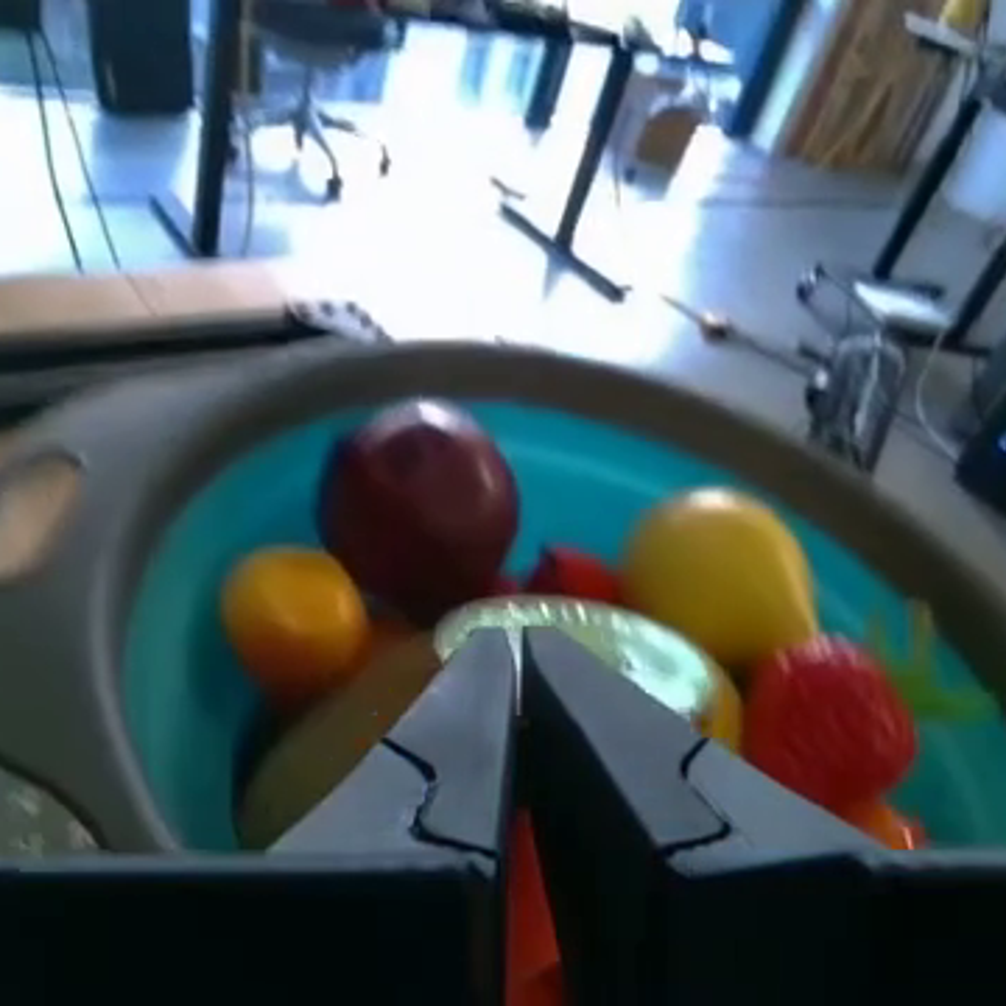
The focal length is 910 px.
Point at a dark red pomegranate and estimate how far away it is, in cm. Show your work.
Pixel: (417, 507)
Edges: (349, 573), (497, 445)
Size in the image = √((497 - 349)² + (573 - 445)²) = 196 px
Real size ≈ 4.3 cm
Distance from the camera = focal length · real size / size in the image = 910 · 4.3 / 196 = 20.0 cm
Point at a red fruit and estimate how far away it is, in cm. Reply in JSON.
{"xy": [828, 722], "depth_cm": 16.8}
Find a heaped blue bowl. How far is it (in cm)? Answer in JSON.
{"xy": [127, 739], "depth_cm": 12.5}
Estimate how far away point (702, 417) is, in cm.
24.7
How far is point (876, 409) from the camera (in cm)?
174.8
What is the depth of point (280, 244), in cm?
276.3
